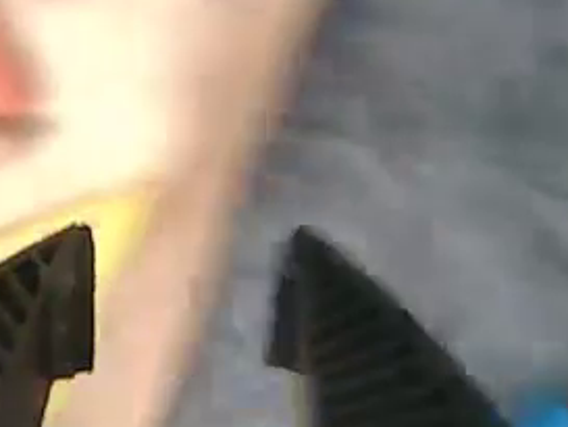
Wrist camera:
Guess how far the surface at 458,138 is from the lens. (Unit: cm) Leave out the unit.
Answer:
15.4
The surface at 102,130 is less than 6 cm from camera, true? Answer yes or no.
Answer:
no
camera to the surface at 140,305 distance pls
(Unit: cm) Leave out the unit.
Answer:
15.6
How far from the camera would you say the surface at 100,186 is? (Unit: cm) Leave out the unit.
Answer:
15.2
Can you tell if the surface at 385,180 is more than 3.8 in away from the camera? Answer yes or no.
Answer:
yes
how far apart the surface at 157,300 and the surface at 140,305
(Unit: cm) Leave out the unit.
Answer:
0.3
